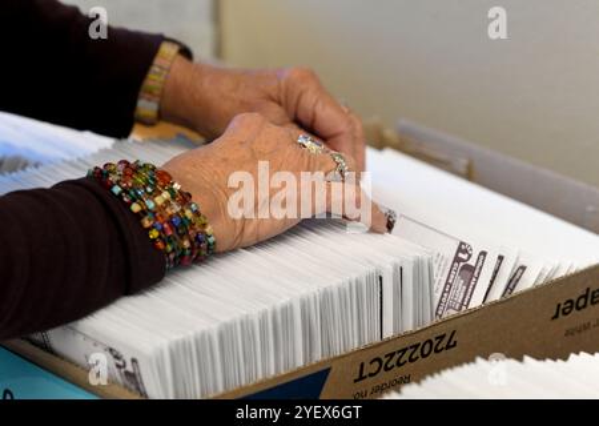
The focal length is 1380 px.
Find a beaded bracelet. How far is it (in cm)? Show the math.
Location: (160, 209)
Endpoints: (108, 163), (206, 256)
Size in the image = √((206 − 108)² + (256 − 163)²) = 135 px
True size ≈ 7.0 cm
Distance = focal length × true size / size in the image = 1380 × 7.0 / 135 = 71.6 cm
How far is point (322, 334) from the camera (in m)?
0.733
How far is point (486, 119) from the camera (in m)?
1.011
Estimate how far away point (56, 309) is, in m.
0.683
